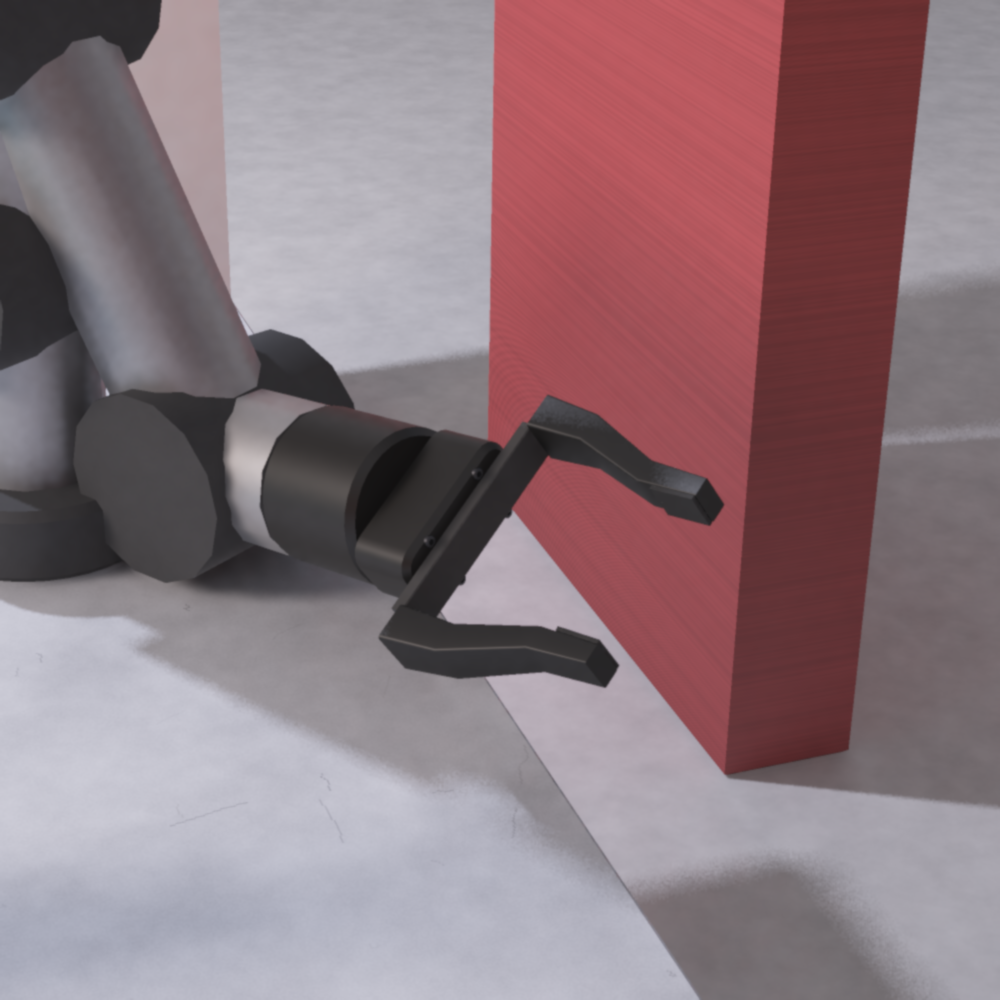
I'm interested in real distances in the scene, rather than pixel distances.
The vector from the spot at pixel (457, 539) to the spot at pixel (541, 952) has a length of 0.2m.
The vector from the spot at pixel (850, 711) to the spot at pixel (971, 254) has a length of 1.5m.
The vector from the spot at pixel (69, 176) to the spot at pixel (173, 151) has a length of 1.5m.
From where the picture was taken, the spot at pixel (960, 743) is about 2.1m away.
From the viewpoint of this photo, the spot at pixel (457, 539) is 0.8m away.
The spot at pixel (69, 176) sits 0.9m from the camera.
